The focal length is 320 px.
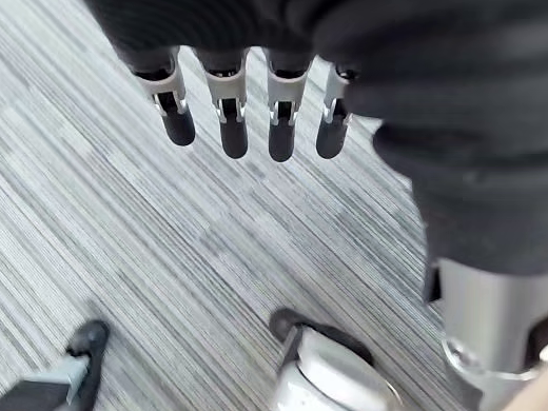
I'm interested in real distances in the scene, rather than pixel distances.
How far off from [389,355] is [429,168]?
59.9 centimetres

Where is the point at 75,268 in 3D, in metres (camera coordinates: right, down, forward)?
(-0.361, 0.114, 0.574)

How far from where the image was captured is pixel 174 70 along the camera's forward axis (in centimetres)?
12.0

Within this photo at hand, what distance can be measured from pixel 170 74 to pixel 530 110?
0.364 feet

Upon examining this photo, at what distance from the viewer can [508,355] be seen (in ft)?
0.312

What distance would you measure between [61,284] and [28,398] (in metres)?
0.196

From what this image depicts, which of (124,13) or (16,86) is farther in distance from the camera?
(16,86)

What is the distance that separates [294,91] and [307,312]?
48.9 centimetres

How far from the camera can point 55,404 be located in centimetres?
42.8

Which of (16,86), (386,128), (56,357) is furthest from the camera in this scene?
(16,86)

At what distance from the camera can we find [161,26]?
0.063 metres

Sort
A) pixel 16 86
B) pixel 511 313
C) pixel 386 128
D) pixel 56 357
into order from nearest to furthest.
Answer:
pixel 386 128 → pixel 511 313 → pixel 56 357 → pixel 16 86

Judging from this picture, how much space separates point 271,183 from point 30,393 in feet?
1.610

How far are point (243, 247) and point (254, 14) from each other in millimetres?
548

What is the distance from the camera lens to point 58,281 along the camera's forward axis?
22.35 inches

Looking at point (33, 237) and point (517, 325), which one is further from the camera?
point (33, 237)

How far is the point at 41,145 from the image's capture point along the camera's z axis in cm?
62.4

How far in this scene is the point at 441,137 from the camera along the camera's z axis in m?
0.045

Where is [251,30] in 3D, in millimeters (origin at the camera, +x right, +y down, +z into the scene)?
(-4, -34, 63)

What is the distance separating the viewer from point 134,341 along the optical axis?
21.55 inches

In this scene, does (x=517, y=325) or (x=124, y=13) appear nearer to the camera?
(x=124, y=13)

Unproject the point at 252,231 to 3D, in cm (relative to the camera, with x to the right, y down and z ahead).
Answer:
(-4.0, 4.9, 59.8)

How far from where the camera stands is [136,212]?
600mm
